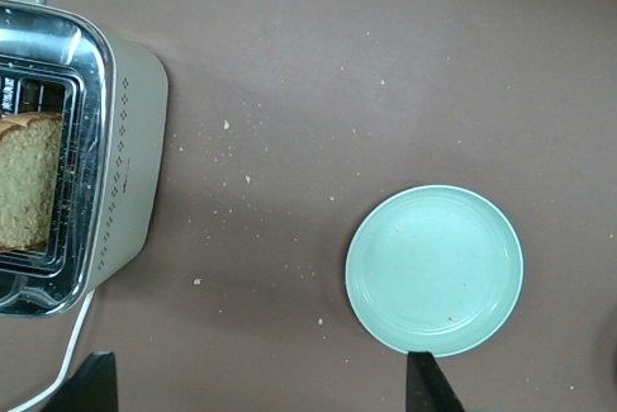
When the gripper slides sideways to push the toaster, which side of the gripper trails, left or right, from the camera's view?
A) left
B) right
B
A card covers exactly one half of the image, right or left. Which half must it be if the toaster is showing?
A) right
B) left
A
